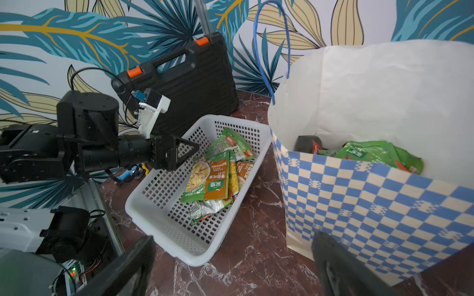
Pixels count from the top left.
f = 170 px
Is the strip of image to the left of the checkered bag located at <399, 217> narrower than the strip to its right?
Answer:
no
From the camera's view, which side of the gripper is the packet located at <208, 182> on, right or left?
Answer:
left
